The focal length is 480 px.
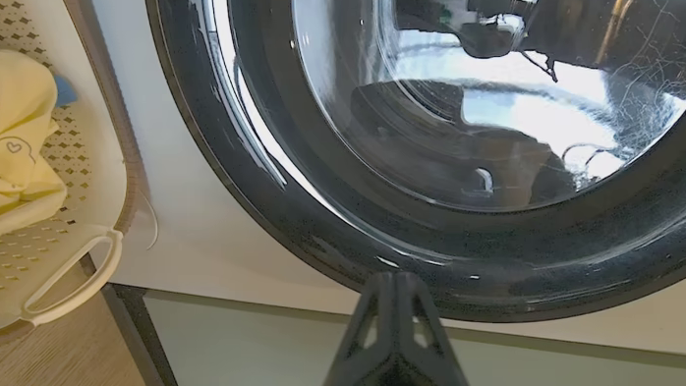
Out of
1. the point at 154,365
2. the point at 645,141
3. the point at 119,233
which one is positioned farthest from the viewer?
the point at 154,365

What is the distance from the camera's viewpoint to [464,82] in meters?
0.38

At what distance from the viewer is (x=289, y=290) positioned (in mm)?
523

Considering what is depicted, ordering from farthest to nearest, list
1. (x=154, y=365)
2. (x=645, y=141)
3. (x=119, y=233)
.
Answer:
(x=154, y=365) > (x=119, y=233) > (x=645, y=141)

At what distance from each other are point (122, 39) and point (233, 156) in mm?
143

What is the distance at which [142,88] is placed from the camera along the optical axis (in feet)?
1.50

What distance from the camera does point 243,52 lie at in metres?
0.39

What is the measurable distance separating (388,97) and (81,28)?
0.858ft

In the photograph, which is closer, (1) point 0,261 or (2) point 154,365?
(1) point 0,261

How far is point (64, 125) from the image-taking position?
460 millimetres

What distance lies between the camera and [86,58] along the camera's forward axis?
1.441 ft

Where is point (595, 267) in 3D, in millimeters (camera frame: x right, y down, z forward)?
(204, 60, 368)

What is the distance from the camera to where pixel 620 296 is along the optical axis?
1.186 feet

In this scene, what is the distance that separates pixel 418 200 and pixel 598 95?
0.17m

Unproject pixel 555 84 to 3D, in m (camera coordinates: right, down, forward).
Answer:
(0.162, -0.083, 0.354)

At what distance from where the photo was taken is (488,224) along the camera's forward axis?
1.329 ft

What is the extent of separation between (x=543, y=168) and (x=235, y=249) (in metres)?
0.32

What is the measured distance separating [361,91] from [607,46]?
0.19 m

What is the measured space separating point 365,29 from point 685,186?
10.73 inches

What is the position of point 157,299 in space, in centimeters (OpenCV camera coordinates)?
(-22.1, 12.9, 60.1)

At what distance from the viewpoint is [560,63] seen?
348mm

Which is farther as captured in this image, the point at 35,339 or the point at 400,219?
the point at 35,339

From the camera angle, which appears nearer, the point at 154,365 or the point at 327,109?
the point at 327,109
